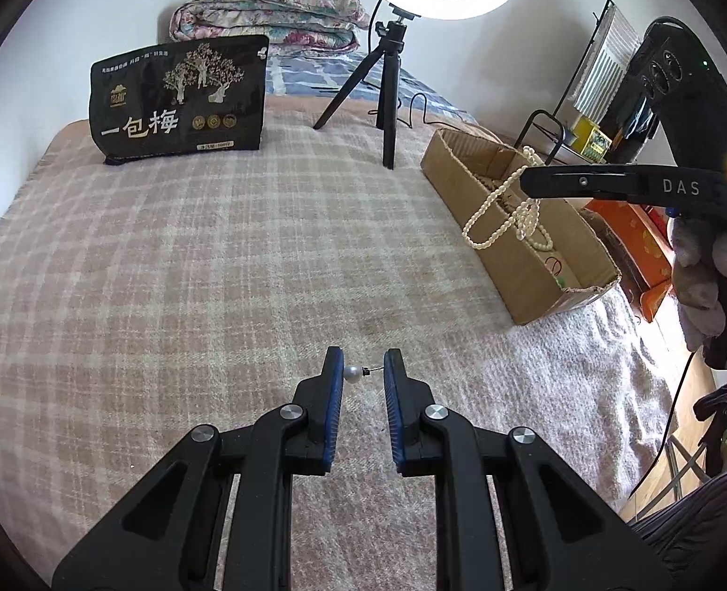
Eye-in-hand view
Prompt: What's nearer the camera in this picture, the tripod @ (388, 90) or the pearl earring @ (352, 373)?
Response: pearl earring

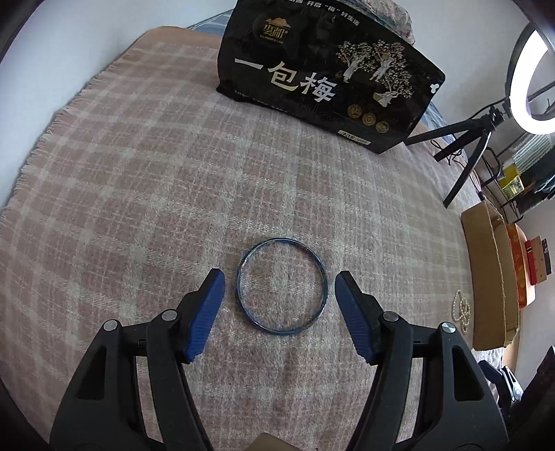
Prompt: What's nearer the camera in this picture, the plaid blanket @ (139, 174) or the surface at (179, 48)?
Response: plaid blanket @ (139, 174)

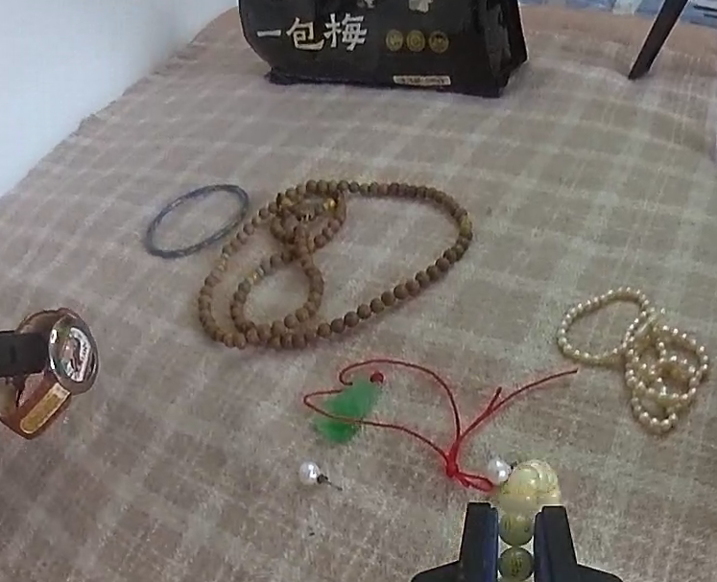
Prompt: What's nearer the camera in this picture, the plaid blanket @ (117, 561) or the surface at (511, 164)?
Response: plaid blanket @ (117, 561)

